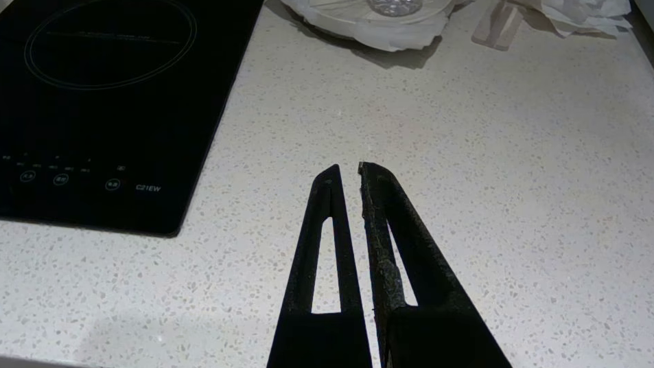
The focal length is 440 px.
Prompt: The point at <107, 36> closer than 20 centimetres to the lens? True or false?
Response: False.

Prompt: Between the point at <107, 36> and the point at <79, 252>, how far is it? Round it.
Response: About 29 centimetres.

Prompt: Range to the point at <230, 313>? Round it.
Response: Somewhere near 31 centimetres.

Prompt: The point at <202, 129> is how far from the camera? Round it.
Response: It's about 42 centimetres away.

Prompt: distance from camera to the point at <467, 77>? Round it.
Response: Roughly 48 centimetres.

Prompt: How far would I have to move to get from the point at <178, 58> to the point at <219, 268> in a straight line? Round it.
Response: Straight line: 27 centimetres.

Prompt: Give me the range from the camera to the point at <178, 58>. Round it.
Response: Around 49 centimetres.

